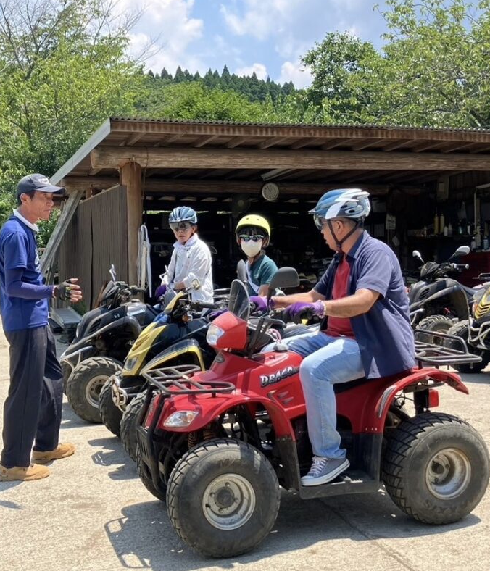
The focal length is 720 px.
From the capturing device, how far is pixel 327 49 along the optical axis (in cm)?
3274

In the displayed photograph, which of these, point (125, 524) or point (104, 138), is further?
point (104, 138)

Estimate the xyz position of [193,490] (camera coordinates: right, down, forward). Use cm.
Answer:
(-24, 95, 333)

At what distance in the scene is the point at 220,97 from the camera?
37856 millimetres

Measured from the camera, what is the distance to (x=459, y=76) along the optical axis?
2234 centimetres

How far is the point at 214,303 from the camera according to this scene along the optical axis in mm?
5477

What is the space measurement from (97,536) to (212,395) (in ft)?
3.42

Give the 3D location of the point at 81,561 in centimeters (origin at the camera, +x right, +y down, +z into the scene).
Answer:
(-80, 135, 348)

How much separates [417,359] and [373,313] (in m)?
0.50

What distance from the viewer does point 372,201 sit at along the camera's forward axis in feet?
50.3

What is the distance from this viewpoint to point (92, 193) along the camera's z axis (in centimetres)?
1391

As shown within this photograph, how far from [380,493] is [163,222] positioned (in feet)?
39.6

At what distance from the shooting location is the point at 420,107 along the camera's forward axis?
908 inches

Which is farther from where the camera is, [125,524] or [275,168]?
[275,168]

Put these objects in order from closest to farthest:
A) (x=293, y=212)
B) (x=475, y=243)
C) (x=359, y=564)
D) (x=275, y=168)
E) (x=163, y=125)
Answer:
(x=359, y=564)
(x=163, y=125)
(x=275, y=168)
(x=475, y=243)
(x=293, y=212)

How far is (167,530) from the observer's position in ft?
12.7

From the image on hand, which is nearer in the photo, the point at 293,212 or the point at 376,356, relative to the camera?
the point at 376,356

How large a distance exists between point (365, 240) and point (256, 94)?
222 feet

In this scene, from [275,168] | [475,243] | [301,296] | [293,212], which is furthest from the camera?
[293,212]

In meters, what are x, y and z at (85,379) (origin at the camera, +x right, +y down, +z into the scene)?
(-1.40, 0.82, 6.25)

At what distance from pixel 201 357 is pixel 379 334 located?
1.61 m

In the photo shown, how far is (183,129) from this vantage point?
8606 millimetres

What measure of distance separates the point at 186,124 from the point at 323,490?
5.87 metres
